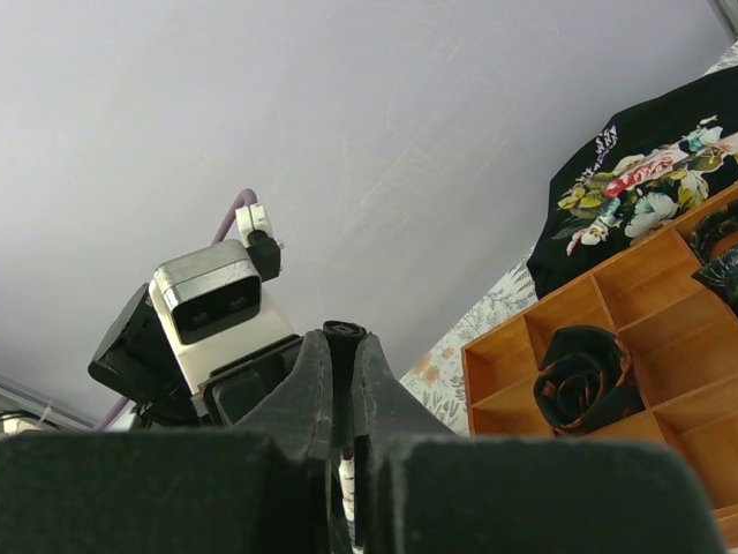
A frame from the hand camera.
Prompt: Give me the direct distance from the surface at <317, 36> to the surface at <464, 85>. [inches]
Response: approximately 7.5 in

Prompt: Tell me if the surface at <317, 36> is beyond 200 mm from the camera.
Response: yes

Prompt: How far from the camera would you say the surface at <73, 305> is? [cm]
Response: approximately 65.8 cm

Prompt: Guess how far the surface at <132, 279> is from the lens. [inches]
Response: approximately 25.9 in

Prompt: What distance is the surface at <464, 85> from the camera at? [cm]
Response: approximately 63.4 cm

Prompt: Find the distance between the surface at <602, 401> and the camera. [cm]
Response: approximately 40.3 cm

